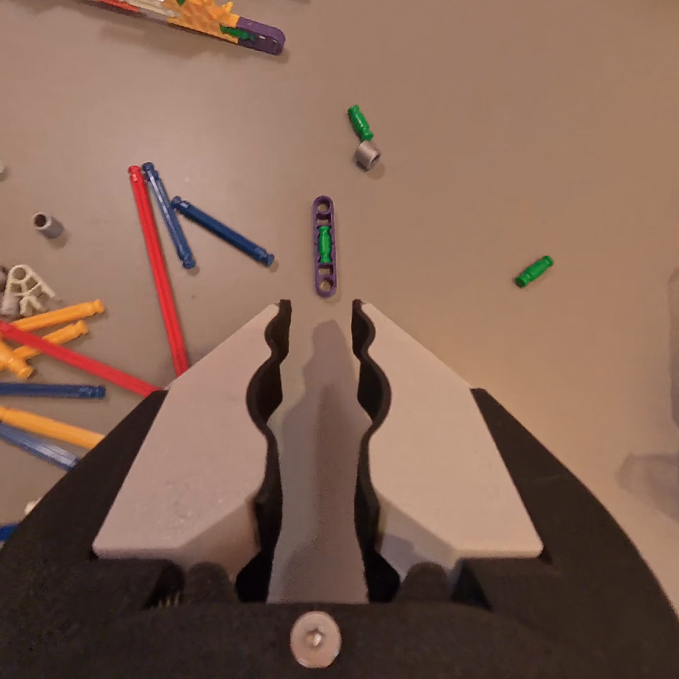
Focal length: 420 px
Estimate the camera's range to point (507, 579). A rough figure will do. Don't use digits.
Six centimetres
Estimate the camera's range to point (161, 309). A rough figure will do. Don't use digits.
Nineteen centimetres
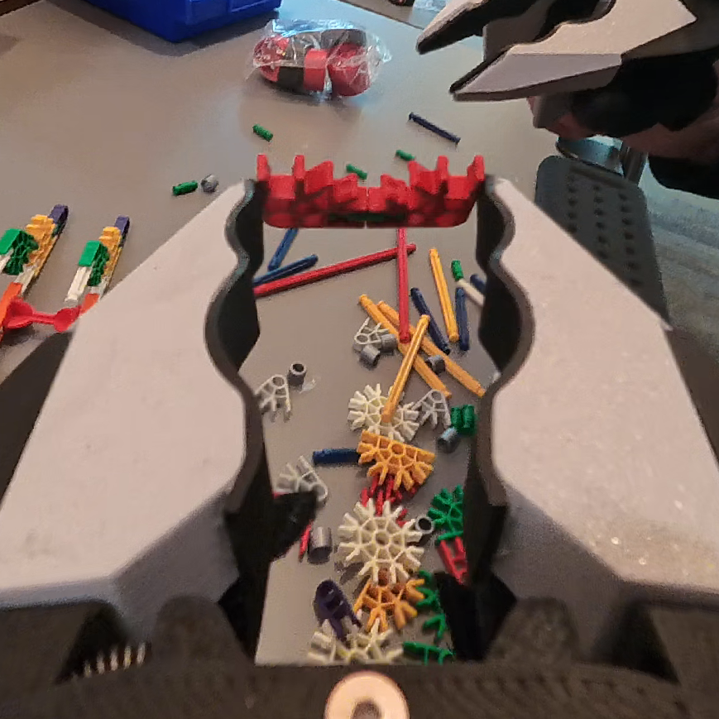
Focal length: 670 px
Estimate the camera's range to point (395, 190). A rough figure will do. Don't use digits.
Fourteen centimetres
Estimate the camera's range to point (367, 597). A rough figure will do. Don't use digits.
Twenty-nine centimetres
